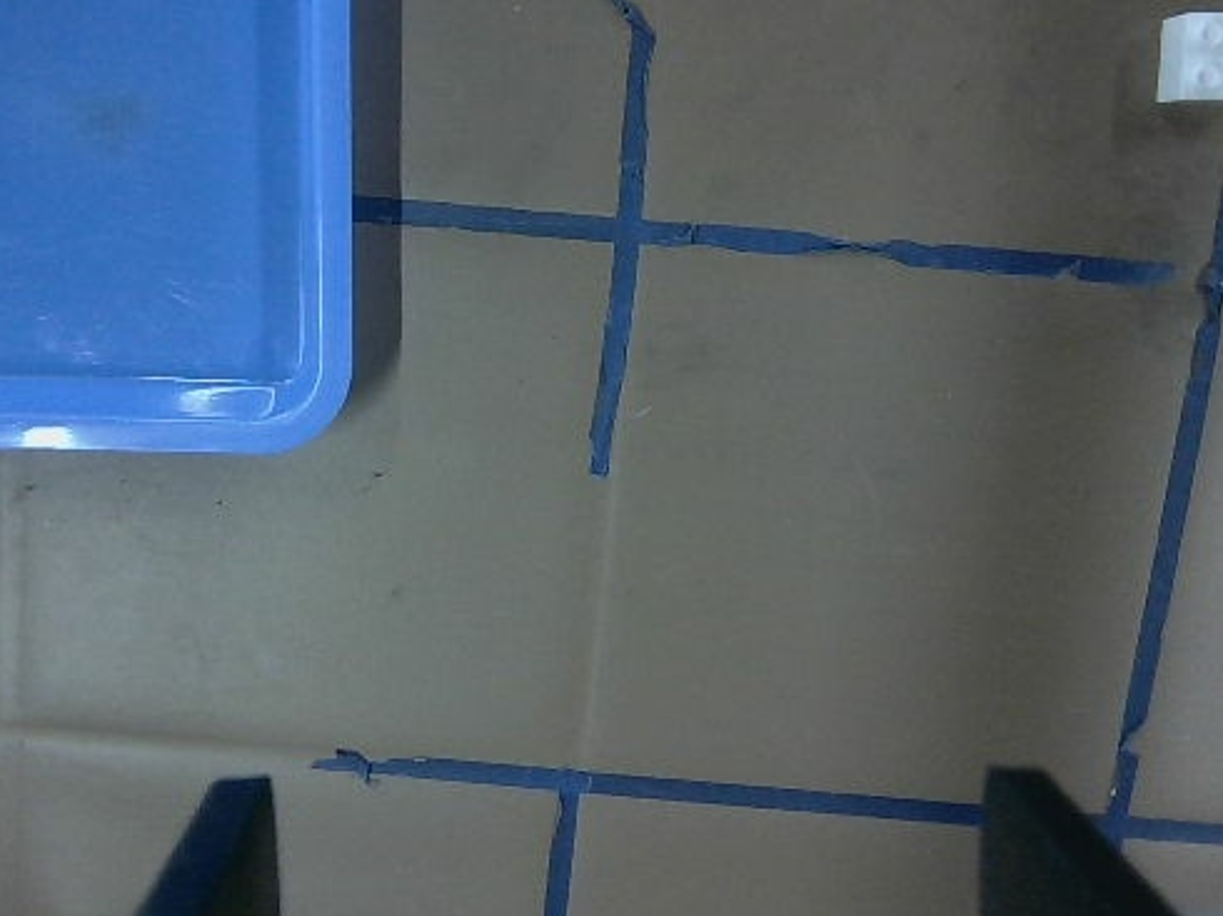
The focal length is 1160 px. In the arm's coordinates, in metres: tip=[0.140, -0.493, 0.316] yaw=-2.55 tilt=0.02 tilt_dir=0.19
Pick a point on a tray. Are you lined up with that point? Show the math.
Tray: pixel (340, 153)
Where the gripper would land: (579, 437)
Error right in the image: about -0.088 m
Error up in the image: about 0.115 m
Image right, in the arm's axes = (cos(yaw), sin(yaw)) = (cos(-2.55), sin(-2.55)) = (-0.830, -0.558)
Image up, in the arm's axes = (-sin(yaw), cos(yaw)) = (0.558, -0.830)
Move = error right * image right + error up * image up = -0.088 * (-0.830, -0.558) + 0.115 * (0.558, -0.830) = (0.137, -0.046) m
Goal = tip + move = (0.140, -0.493) + (0.137, -0.046) = (0.277, -0.539) m
Length of the move = sqrt(0.137^2 + (-0.046)^2) = 0.145 m
Lined up (within 0.02 m)? 0.145 >= 0.02, so no
